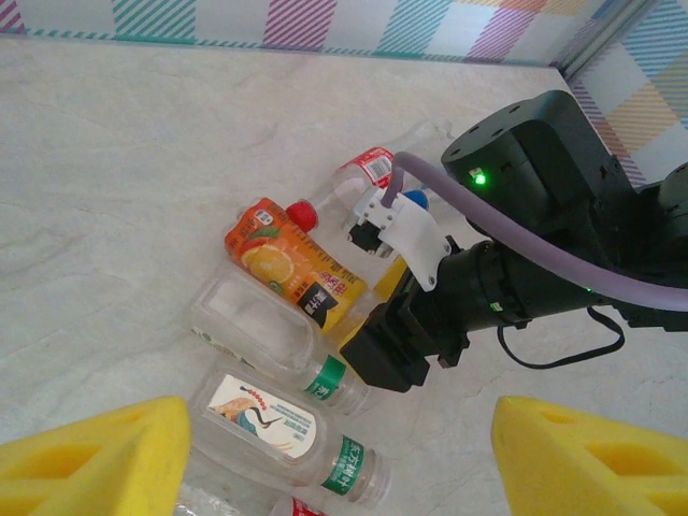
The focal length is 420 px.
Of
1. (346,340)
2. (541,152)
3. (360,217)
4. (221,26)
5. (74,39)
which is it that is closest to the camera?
(541,152)

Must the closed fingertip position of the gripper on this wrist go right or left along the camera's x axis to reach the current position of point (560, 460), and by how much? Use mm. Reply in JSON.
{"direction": "right", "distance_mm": 35}

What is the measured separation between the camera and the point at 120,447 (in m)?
0.067

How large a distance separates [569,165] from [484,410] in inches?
11.75

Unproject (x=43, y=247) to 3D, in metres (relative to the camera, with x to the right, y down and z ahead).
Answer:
(-0.247, -0.010, 0.351)

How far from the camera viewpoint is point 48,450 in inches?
2.72

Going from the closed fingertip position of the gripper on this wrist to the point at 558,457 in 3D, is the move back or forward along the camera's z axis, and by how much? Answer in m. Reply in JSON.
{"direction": "back", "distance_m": 0.026}

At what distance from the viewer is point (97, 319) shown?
1.118 ft

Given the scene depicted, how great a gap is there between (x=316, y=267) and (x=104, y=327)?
0.179 meters

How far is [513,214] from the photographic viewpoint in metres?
0.219

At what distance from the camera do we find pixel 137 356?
339mm

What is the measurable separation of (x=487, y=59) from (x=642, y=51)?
257mm

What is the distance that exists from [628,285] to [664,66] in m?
0.751

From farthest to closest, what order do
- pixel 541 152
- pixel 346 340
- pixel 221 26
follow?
pixel 221 26, pixel 346 340, pixel 541 152

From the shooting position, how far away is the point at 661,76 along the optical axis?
0.688 meters

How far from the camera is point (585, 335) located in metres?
0.506

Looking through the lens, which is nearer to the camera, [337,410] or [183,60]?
[337,410]

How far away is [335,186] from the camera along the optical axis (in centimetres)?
42.2

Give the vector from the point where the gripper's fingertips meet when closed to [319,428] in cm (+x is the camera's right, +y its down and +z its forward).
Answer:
(-1.4, 8.8, 21.3)

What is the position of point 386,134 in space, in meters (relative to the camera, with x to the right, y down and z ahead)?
(0.063, -0.160, 0.544)

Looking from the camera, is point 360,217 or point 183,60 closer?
point 360,217

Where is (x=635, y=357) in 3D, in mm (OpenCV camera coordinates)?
(371, 122, 519)

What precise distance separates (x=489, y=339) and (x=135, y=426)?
0.437 meters

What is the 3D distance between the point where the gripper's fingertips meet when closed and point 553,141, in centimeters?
16.8

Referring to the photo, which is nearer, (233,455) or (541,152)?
(541,152)

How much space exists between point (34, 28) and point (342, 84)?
35.0 cm

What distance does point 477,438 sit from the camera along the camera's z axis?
0.404 meters
